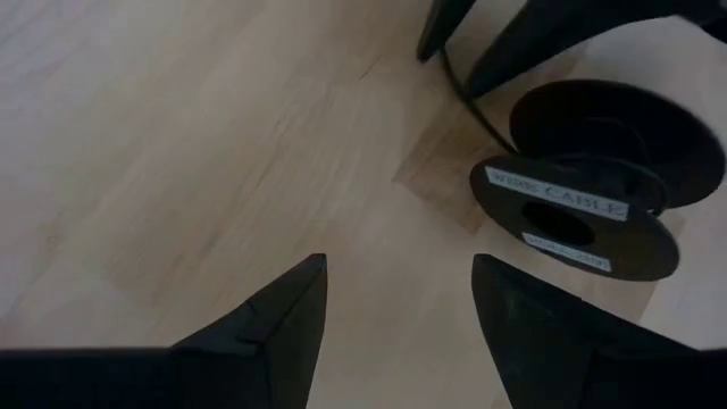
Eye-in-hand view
The direction the spool located at (650,159) must move sideways to be horizontally centred in the image is left.
From the camera's view, the disc located at (579,117) is located, with respect to the hand, on the right.
The vertical direction in the image that takes the gripper toward the disc located at (579,117) is up.
